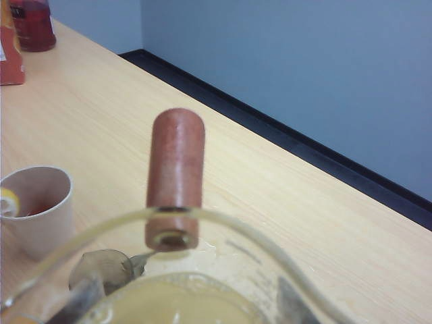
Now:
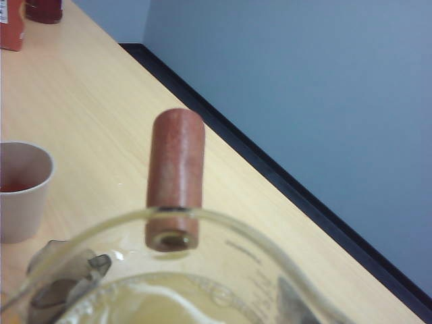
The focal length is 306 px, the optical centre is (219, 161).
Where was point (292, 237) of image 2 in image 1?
[324, 202]
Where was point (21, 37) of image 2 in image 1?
[22, 70]
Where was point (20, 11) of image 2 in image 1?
[15, 46]
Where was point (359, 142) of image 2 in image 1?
[382, 93]
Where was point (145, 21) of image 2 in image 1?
[140, 27]
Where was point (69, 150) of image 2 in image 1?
[88, 165]
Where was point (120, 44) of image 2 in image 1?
[119, 54]
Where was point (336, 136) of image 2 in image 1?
[356, 92]
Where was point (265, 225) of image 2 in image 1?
[293, 196]
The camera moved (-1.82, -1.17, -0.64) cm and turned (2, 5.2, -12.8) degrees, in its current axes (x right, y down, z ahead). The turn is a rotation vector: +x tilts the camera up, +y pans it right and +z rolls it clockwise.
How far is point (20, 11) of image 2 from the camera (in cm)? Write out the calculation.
In image 1: (15, 46)
Lens distortion: small
Corrected for the turn = (15, 46) rotated by (-2, -5.2, 12.8) degrees = (8, 4)
Shift in x = 8 - 20 = -12 px
Pixels from centre = 8 - 219 = -211 px
Depth = (focal length * move right - pixels from centre * move ahead) / shift = (306 * (-1.82) - (-211) * (-0.64)) / (-12) = (-556.92 - 135.04) / (-12) = -691.96 / (-12) = 57.7 cm
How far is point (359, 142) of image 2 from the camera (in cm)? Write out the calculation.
In image 1: (382, 93)
Lens distortion: small
Corrected for the turn = (382, 93) rotated by (-2, -5.2, 12.8) degrees = (357, 140)
Shift in x = 357 - 359 = -2 px, too small to triangulate
Estimated depth ≈ 147.1 cm
